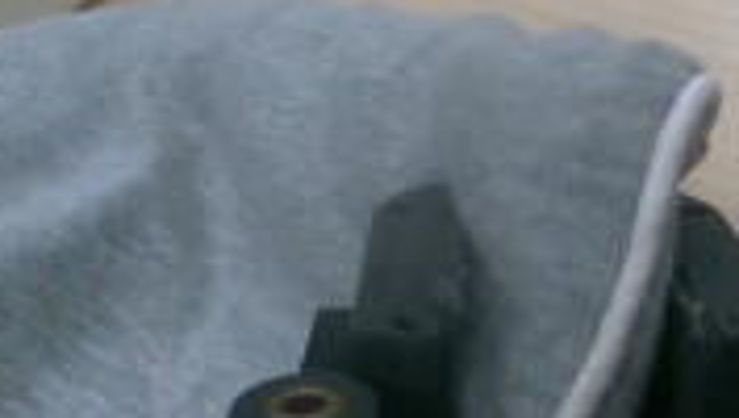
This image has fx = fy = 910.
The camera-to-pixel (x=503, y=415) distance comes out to 3.3 inches.
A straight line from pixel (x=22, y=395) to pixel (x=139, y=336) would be 0.8 inches long.
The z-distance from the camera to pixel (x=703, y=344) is 2.9 inches.
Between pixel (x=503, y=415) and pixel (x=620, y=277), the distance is 0.7 inches.
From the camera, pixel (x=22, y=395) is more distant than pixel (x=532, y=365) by 2.9 inches.
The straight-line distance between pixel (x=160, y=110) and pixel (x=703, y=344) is 4.9 inches.
